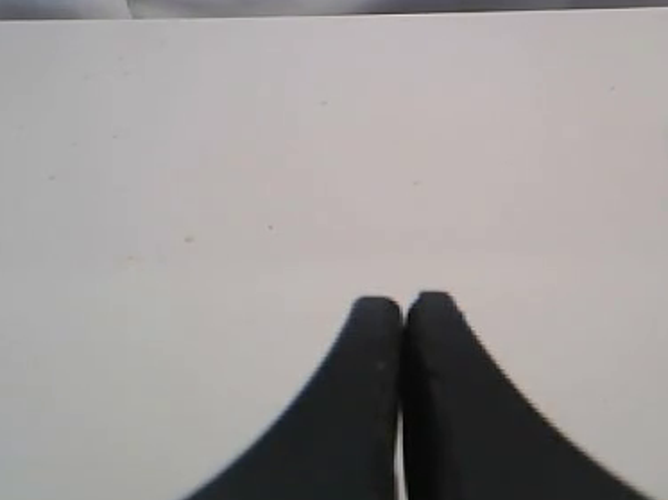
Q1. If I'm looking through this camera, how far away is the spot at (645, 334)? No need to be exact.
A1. It's roughly 0.38 meters from the lens.

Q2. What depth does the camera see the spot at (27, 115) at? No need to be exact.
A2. 0.60 meters.

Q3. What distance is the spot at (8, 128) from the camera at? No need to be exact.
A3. It's about 0.58 meters away.

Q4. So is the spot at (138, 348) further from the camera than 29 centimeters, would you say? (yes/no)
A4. Yes

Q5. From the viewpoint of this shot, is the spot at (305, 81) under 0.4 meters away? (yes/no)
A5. No

